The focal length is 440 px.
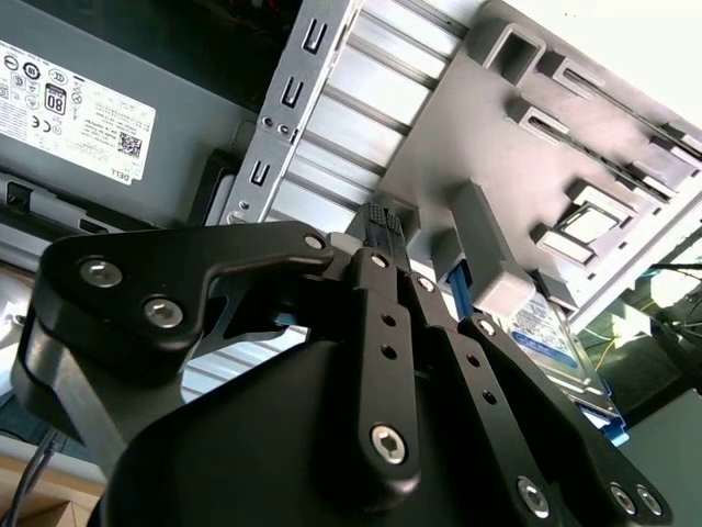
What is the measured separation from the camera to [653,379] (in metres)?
1.676

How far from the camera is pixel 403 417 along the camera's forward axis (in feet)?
0.228

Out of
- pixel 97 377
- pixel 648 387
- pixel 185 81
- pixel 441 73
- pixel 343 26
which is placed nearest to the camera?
pixel 97 377

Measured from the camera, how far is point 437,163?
1.173ft

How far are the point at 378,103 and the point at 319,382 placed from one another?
11.74 inches

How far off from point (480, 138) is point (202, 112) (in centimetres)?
23.2

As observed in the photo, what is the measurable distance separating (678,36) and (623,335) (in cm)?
152.1

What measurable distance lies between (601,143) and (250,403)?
0.368 metres

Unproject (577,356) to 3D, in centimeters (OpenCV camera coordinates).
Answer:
(17.3, 7.2, 32.7)

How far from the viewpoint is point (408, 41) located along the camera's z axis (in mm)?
313

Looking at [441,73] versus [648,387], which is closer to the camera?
[441,73]

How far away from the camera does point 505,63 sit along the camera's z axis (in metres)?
0.304

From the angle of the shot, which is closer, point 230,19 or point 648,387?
point 230,19

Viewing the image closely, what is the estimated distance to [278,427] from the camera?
66mm

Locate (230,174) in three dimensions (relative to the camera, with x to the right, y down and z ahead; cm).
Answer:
(-5.3, -3.9, 19.3)

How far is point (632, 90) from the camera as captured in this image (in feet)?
1.037

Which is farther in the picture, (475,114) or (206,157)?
(475,114)

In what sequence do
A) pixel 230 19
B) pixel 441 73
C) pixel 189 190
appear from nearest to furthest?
pixel 189 190, pixel 230 19, pixel 441 73

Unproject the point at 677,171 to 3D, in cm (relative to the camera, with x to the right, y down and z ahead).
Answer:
(26.7, -7.3, 35.0)

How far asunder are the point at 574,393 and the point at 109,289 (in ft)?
0.988

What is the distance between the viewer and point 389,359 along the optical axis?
8.2 centimetres

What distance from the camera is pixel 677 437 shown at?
1665mm

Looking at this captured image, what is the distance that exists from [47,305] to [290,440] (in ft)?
0.143
